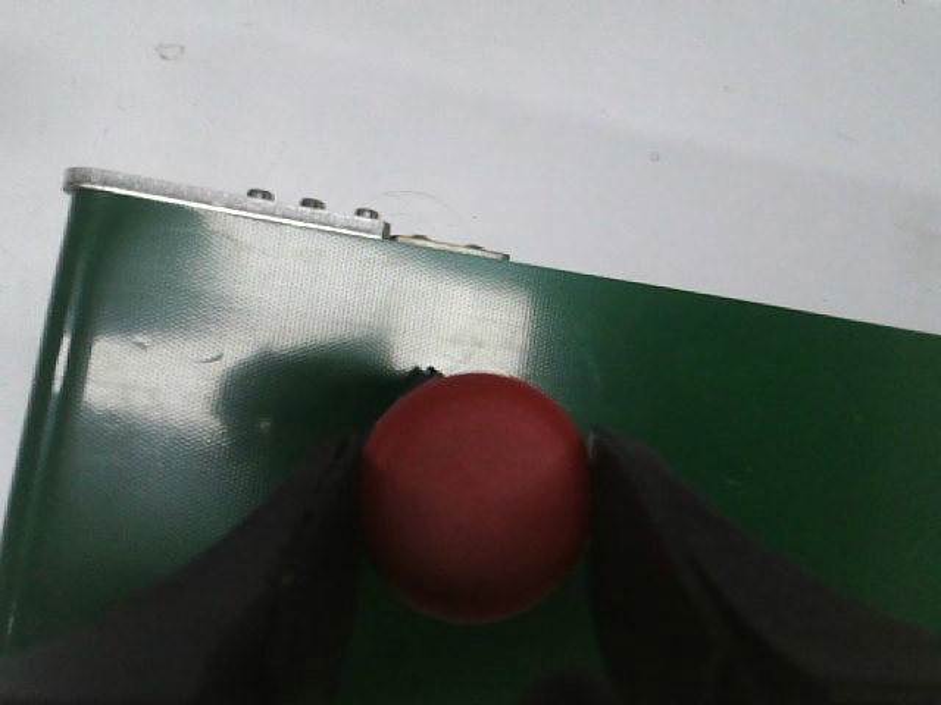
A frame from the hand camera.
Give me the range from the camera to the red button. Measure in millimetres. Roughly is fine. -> 111
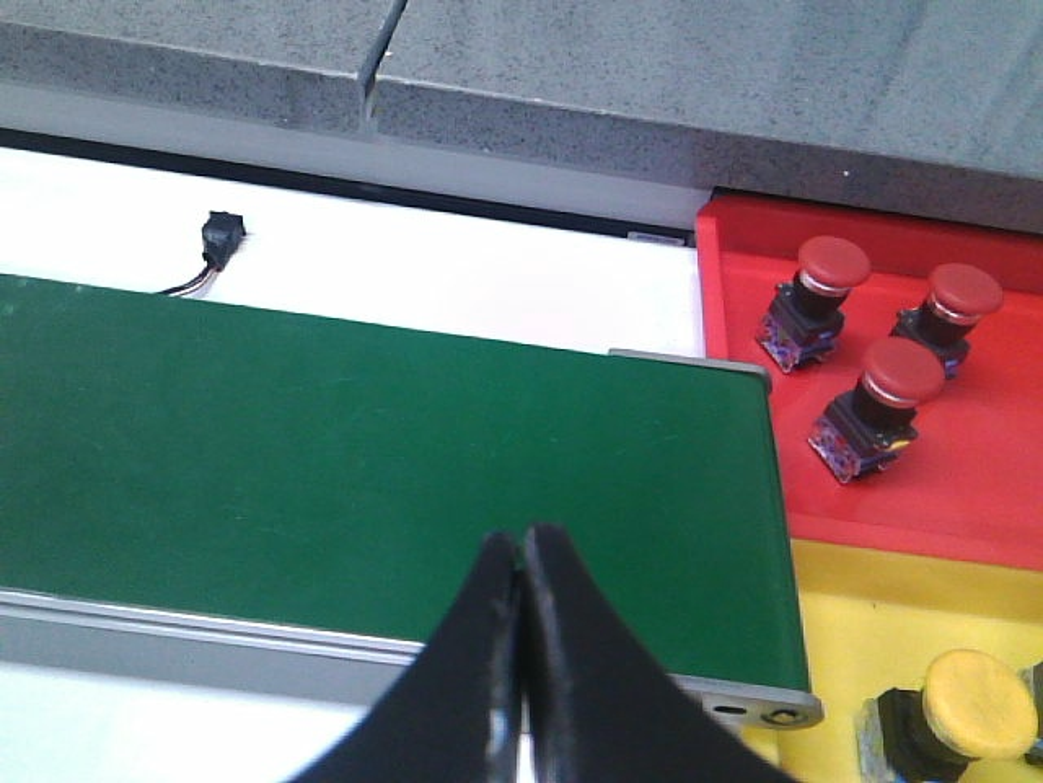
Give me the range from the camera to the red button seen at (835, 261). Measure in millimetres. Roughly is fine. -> 427
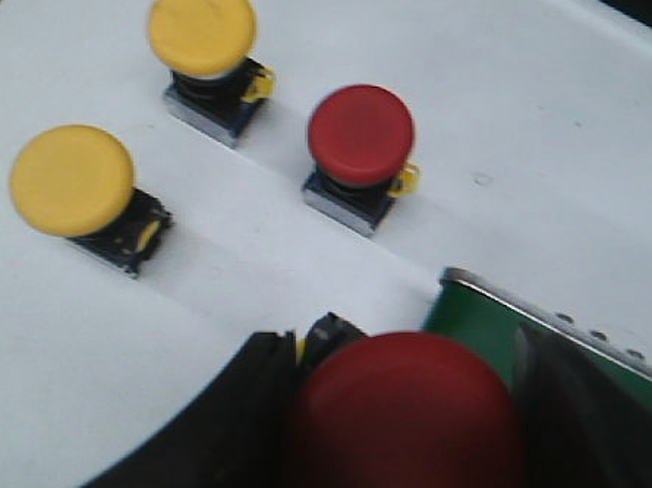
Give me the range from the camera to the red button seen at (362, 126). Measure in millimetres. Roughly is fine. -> 256
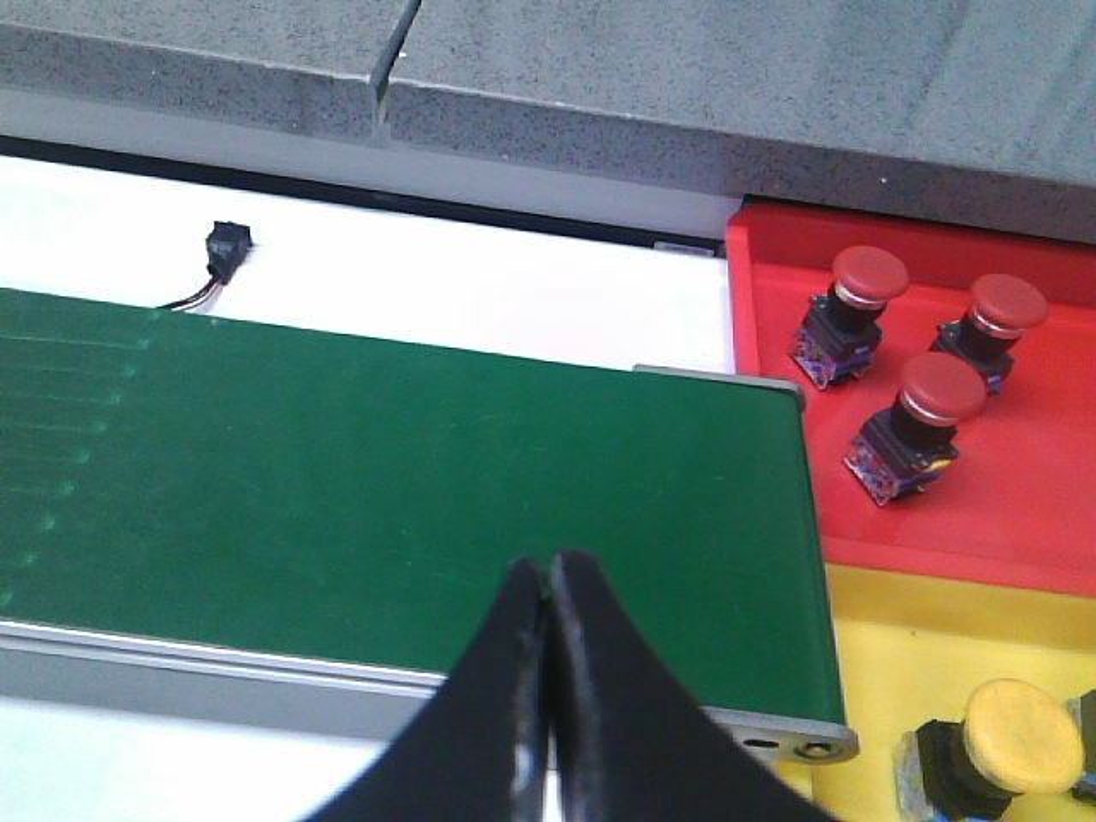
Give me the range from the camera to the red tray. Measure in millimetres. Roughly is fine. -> 427
